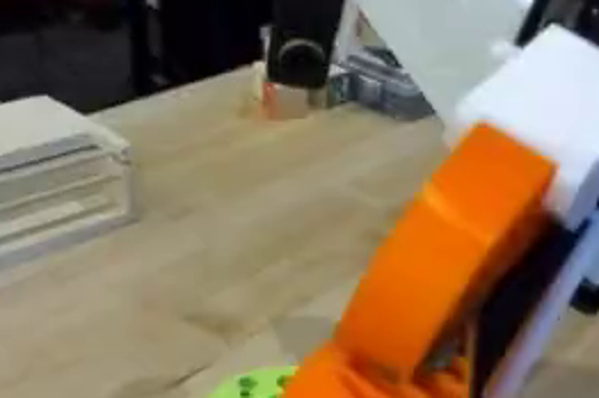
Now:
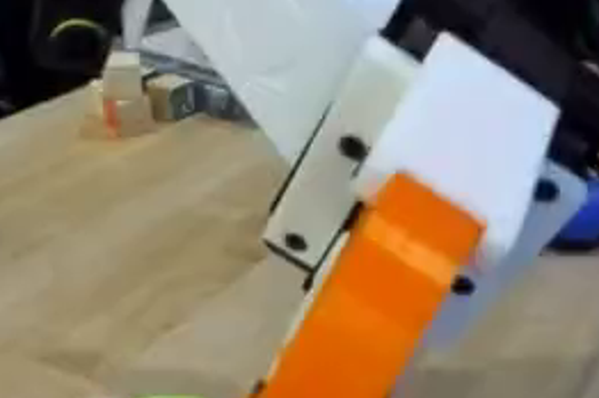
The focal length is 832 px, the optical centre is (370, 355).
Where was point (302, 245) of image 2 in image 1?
hidden
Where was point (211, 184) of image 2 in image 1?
[357, 171]
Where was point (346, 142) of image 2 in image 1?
hidden
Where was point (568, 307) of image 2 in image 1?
out of view
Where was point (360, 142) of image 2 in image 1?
hidden
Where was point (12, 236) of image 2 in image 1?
[168, 200]
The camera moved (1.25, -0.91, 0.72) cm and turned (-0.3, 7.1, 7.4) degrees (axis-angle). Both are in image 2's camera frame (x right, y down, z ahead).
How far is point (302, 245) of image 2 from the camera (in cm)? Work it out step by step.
Same point in image 1: hidden, so can't triangulate
Depth by eye ≈ 23.5 cm
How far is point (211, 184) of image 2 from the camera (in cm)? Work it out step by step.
Same point in image 1: (357, 171)
Lens distortion: small
Without the rotation = (357, 171) rotated by (0.3, -7.1, -7.4) degrees = (229, 174)
Shift in x = 229 - 211 = 18 px
Pixels from centre = 229 - 370 = -141 px
Depth = (focal length × move right - pixels from centre × move ahead) / shift = (832 × 1.25 - (-141) × 0.72) / 18 = (1040 - (-101.52)) / 18 = 1141.52 / 18 = 63.4 cm
